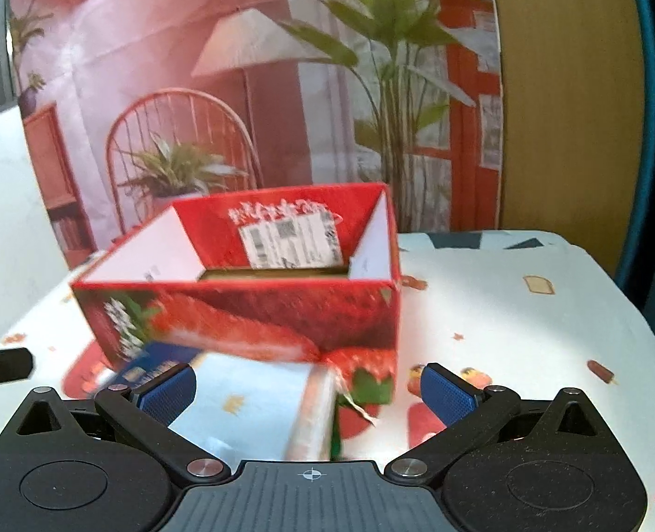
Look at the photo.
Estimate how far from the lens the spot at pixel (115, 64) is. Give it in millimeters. 604mm
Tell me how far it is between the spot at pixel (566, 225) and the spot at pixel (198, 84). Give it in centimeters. 83.3cm
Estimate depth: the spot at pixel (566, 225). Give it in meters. 0.613m
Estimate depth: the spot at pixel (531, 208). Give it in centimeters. 64.1cm
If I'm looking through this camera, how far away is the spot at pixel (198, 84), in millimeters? 629mm
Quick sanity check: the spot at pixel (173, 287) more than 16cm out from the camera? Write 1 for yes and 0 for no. 1
